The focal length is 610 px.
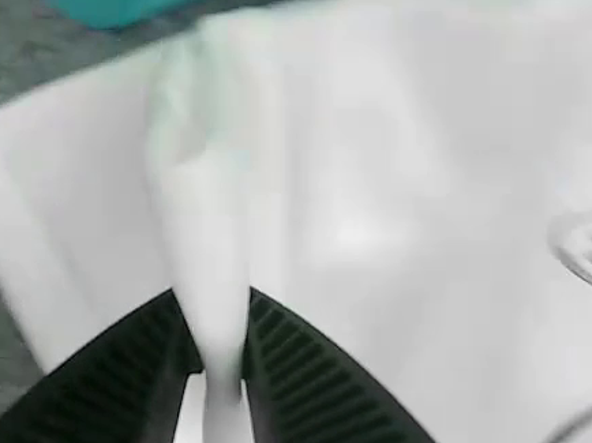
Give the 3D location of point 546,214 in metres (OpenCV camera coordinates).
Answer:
(0.060, -0.002, 0.152)

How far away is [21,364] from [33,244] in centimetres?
3.8

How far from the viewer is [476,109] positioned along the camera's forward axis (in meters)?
0.14

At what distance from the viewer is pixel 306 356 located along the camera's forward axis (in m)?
0.11

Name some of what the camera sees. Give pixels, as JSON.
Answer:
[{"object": "white fabric", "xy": [201, 207]}]

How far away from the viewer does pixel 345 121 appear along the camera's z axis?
0.14 meters

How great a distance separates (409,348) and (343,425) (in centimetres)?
7.3

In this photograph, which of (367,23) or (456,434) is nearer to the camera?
(367,23)

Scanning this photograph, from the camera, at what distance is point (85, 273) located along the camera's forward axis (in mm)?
158

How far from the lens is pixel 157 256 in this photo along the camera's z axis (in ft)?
0.52

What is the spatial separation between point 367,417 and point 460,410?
85 millimetres

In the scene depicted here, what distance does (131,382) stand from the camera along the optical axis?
9.9 centimetres

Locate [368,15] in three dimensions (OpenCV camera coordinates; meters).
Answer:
(0.016, -0.046, 0.136)

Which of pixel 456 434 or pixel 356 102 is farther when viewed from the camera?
pixel 456 434

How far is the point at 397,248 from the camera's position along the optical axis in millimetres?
153

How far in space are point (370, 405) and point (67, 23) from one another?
10.1 cm

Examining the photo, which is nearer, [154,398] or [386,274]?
[154,398]

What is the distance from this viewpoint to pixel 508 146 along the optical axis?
5.76 inches
